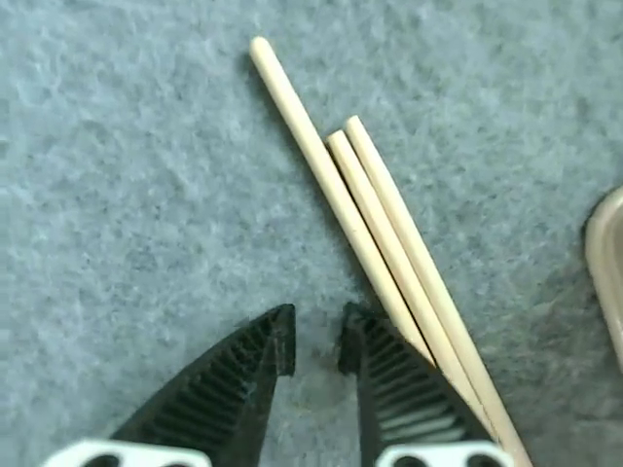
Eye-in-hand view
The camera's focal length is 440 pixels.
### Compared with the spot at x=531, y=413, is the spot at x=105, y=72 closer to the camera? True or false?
true

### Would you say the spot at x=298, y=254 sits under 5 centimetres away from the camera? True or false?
false

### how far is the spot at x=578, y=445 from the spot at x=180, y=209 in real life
about 13.7 centimetres

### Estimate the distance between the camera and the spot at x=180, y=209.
about 11.5 centimetres

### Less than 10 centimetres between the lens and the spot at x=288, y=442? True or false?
false

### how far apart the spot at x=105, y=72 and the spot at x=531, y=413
about 15.1 centimetres

